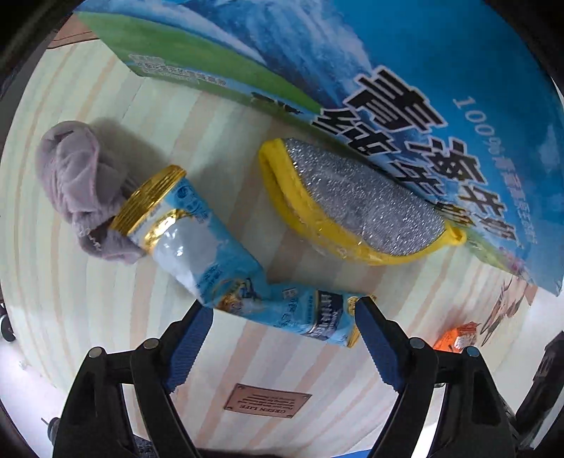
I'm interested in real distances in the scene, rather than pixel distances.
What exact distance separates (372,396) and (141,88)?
0.321 metres

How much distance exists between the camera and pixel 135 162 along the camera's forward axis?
0.093 metres

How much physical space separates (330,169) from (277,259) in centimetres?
5.5

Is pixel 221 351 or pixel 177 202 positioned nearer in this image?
pixel 177 202

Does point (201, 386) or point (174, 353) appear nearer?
point (174, 353)

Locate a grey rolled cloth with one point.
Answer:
[76,187]

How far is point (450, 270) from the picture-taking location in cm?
14.8

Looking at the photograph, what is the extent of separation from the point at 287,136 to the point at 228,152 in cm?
3.2

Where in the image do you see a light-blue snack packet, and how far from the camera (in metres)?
[247, 275], 0.093 metres

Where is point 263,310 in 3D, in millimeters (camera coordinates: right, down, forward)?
(-9, 32, 95)

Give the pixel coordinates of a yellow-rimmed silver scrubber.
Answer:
[356, 211]

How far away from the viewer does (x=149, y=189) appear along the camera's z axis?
0.073 meters

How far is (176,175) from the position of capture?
0.076 metres

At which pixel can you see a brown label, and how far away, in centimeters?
(268, 402), 14.7 centimeters

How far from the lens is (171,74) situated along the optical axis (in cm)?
7.5

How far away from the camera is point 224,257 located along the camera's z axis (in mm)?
87

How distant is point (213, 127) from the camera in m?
0.097

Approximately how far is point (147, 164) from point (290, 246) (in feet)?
0.301

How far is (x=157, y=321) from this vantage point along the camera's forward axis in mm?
115

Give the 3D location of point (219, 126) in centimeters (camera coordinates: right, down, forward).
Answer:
(-3.4, -5.9, 9.8)

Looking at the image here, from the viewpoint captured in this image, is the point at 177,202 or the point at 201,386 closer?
the point at 177,202
